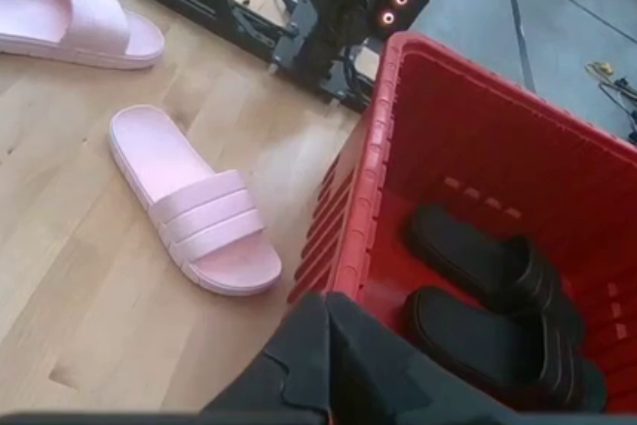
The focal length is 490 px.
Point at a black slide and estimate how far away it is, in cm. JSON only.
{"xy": [501, 269], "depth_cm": 61.7}
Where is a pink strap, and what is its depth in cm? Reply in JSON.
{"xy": [98, 30], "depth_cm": 55.6}
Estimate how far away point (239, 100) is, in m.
0.665
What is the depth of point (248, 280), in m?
0.484
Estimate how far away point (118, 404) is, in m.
0.403
